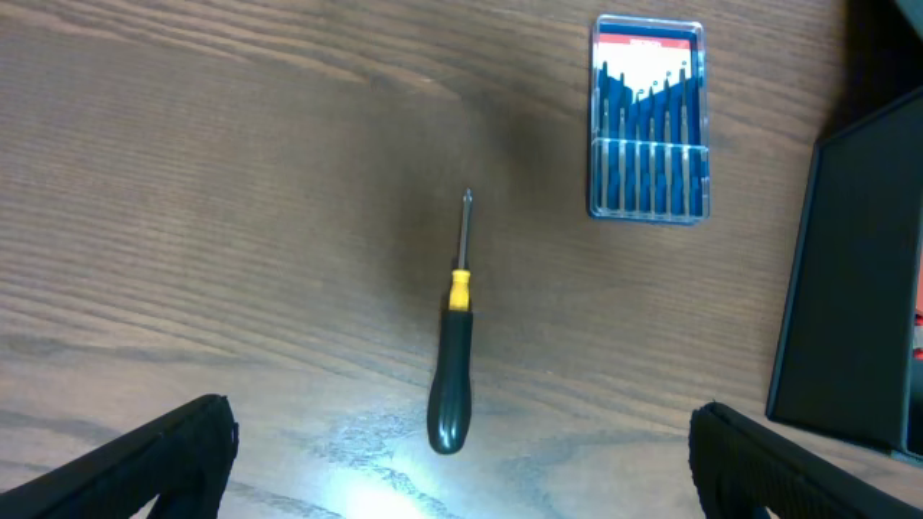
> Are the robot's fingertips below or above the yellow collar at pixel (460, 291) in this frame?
Below.
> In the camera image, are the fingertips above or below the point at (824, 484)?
Above.
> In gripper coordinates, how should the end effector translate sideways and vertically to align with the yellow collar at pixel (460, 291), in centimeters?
Left: 0.2 cm / down: 6.0 cm.
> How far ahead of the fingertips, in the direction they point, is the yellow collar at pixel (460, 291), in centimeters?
15.8 cm.
